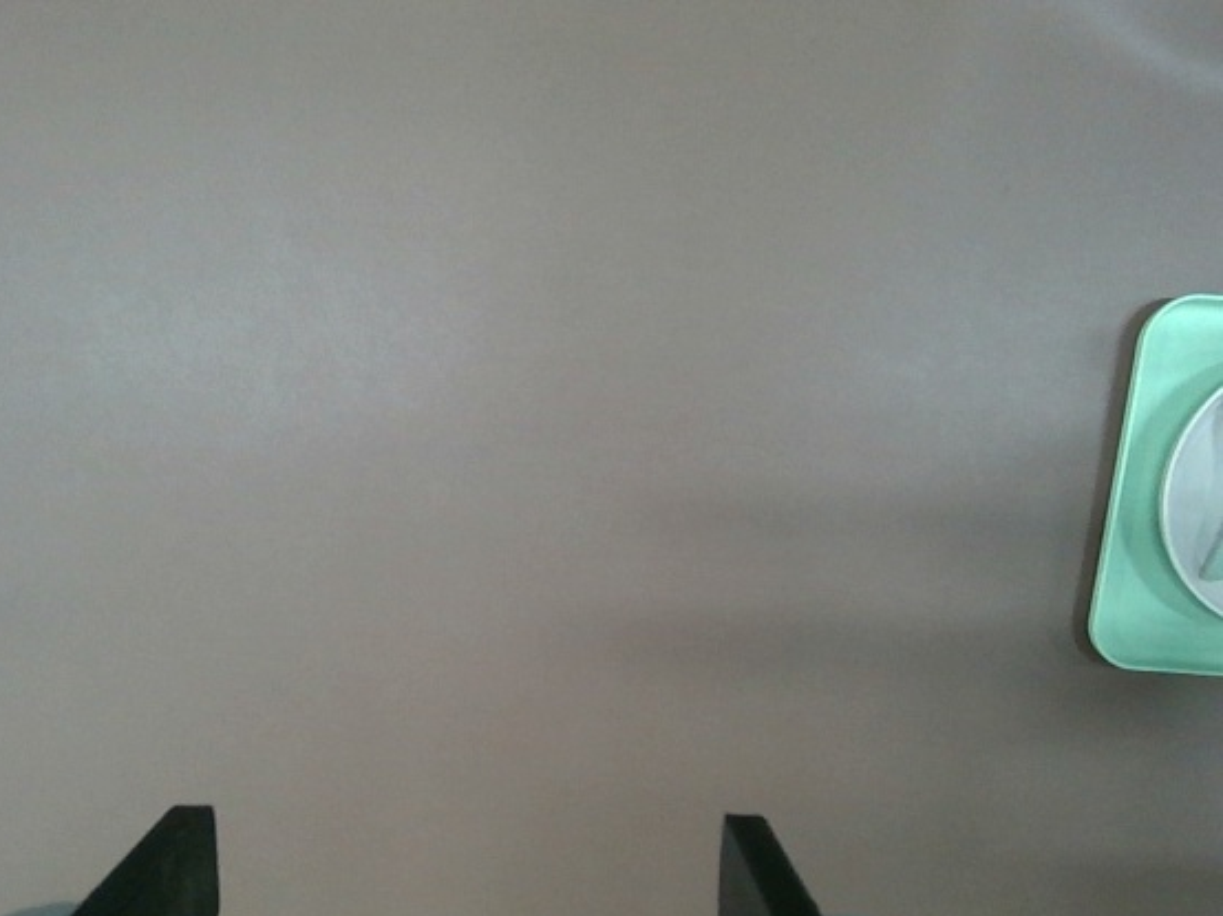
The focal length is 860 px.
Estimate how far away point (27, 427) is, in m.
0.609
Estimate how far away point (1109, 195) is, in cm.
58.2
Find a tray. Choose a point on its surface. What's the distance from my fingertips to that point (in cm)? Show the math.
Where the fingertips would meet: pixel (469, 862), depth ≈ 16.4 cm
Tray: pixel (1135, 574), depth ≈ 61.0 cm
Forward = object depth − fingertip depth = 61.0 − 16.4 = 44.6 cm
Right of the fingertips ≈ 45.1 cm
Down from the fingertips ≈ -3.7 cm
Distance = √(forward² + right² + down²) = √(44.6² + 45.1² + (-3.7)²) = 63.5 cm
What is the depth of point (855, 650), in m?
0.627
